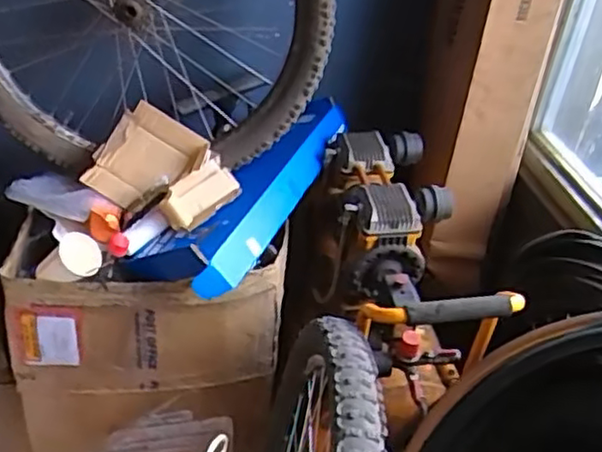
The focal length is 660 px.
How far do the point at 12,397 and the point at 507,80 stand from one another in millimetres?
1171

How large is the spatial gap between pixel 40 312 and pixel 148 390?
23.5 cm

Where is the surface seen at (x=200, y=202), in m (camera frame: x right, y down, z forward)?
(-0.167, -0.040, 1.089)

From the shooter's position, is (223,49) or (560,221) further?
(560,221)

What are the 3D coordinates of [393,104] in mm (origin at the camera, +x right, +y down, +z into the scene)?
(203, -268, 1443)

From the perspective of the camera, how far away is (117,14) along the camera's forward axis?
1.029m

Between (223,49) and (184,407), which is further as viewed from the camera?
(184,407)

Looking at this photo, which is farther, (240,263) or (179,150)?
(179,150)

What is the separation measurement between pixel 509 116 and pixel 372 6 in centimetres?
42.3

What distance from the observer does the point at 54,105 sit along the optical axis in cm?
113.2

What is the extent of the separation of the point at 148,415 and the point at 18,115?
1.876ft

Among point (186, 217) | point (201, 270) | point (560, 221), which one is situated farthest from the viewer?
point (560, 221)

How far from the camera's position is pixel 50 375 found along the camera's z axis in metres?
1.109

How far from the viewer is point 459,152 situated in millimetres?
1210

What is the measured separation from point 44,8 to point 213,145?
356 millimetres

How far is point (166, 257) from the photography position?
0.999 meters

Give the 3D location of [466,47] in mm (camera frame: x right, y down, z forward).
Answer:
(295, -319, 1167)

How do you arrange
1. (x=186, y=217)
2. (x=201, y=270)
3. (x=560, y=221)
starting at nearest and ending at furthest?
(x=201, y=270)
(x=186, y=217)
(x=560, y=221)

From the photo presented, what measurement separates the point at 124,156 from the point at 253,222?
260mm

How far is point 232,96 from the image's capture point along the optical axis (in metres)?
1.149

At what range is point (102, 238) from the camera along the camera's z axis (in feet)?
3.408

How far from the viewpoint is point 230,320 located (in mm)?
1121

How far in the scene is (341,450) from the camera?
2.241 ft
